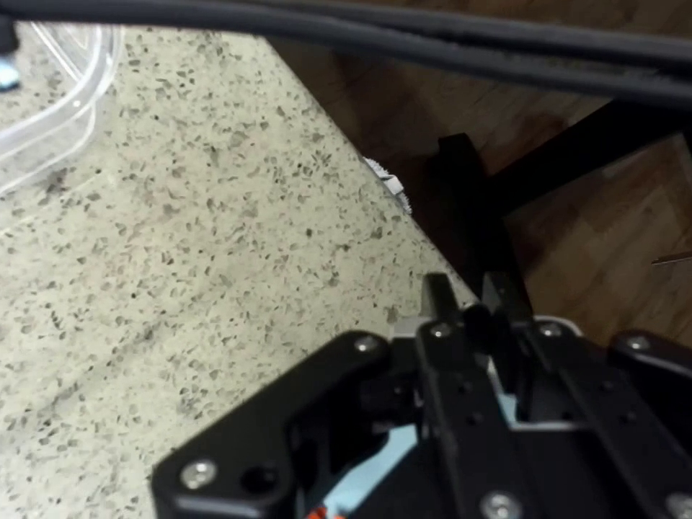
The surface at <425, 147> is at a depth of 126.5cm.
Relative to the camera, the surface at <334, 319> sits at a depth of 24.9cm.
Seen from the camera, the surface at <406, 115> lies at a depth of 126.3cm.
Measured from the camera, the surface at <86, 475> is 21.1cm away.
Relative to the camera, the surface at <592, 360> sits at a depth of 10.6cm.
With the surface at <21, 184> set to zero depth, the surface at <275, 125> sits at 3.9cm.
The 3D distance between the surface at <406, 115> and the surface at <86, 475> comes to 116.3cm.
